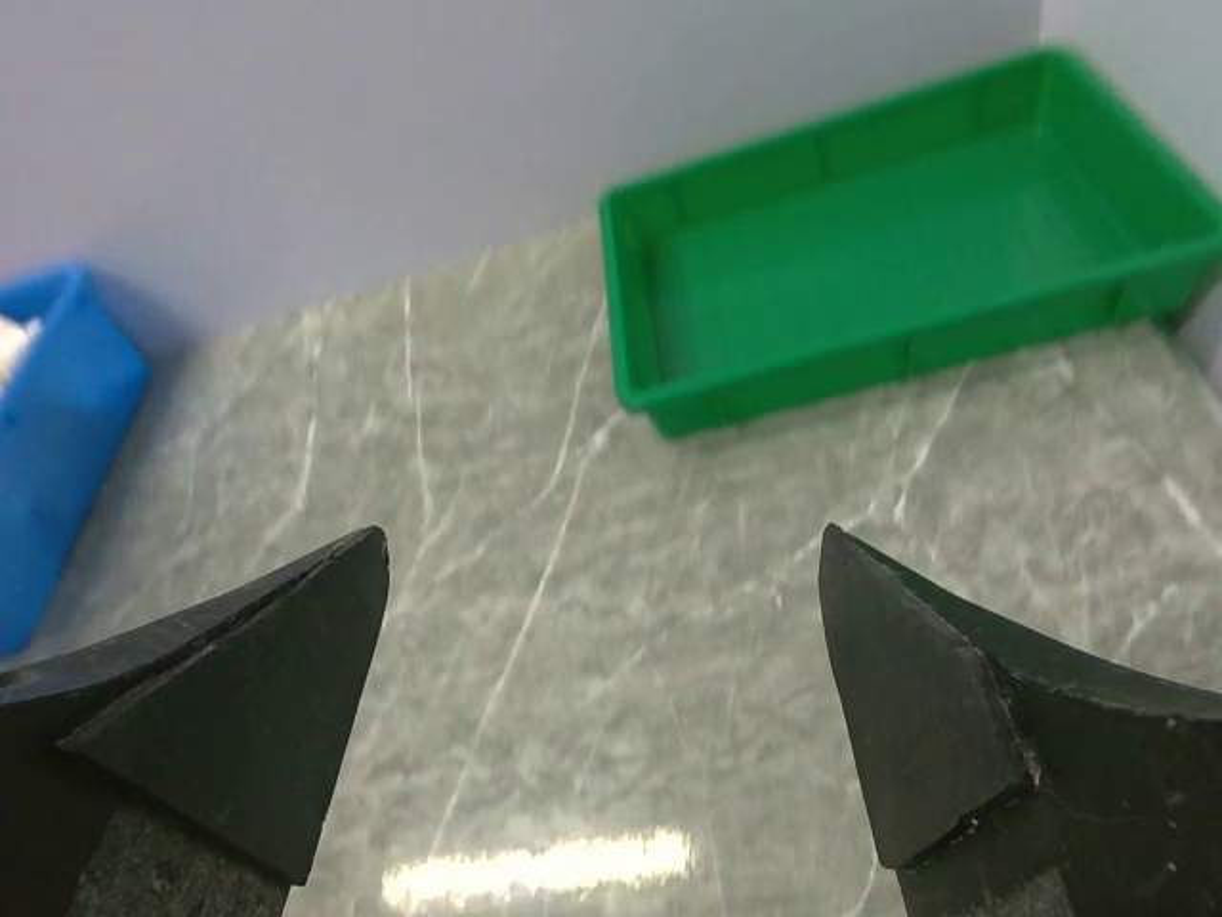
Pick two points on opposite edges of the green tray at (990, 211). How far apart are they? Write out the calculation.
Actual size ≈ 36.7 cm
Edge pixels: (609, 307), (1179, 161)
Apparent size = √((1179 - 609)² + (307 - 161)²) = 588 px
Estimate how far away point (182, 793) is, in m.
0.082
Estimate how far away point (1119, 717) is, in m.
0.061
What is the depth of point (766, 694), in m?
0.410
